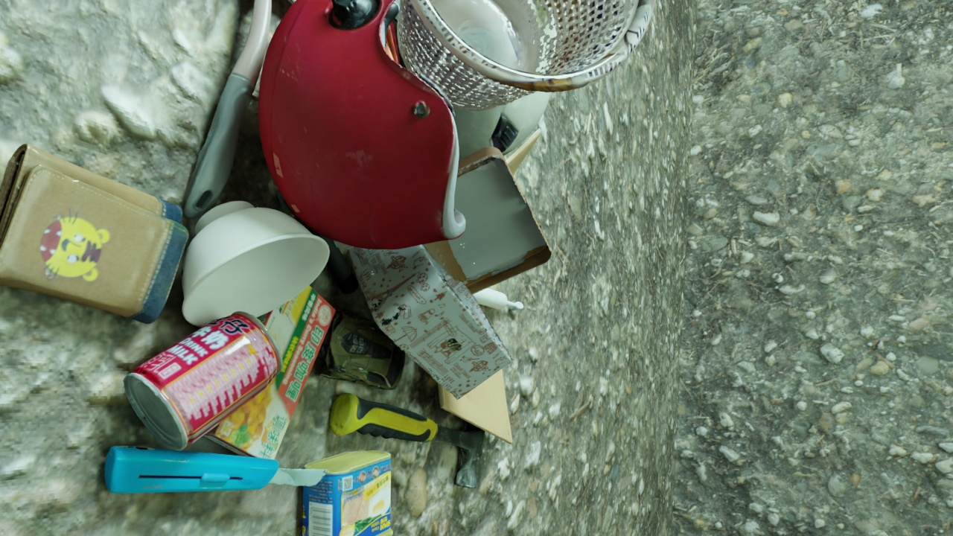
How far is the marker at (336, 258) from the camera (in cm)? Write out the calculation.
Edge pixels: (277, 191), (347, 294)
Actual span across the view ≈ 12.0 cm
Span in the image = √((347 - 277)² + (294 - 191)²) = 125 px
Focal length ≈ 680 px
Depth = focal length × actual span / span in the image = 680 × 12.0 / 125 = 65.3 cm
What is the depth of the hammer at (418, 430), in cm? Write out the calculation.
Edge pixels: (329, 417), (479, 460)
Actual span across the view ≈ 18.8 cm
Span in the image = √((479 - 329)² + (460 - 417)²) = 156 px
Depth = focal length × actual span / span in the image = 680 × 18.8 / 156 = 81.9 cm
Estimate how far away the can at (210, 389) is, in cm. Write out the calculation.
Edge pixels: (141, 421), (266, 330)
Actual span across the view ≈ 11.5 cm
Span in the image = √((266 - 141)² + (421 - 330)²) = 155 px
Depth = focal length × actual span / span in the image = 680 × 11.5 / 155 = 50.5 cm
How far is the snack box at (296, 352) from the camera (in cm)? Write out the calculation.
Edge pixels: (313, 289), (237, 453)
Actual span across the view ≈ 15.9 cm
Span in the image = √((313 - 237)² + (453 - 289)²) = 181 px
Depth = focal length × actual span / span in the image = 680 × 15.9 / 181 = 59.7 cm
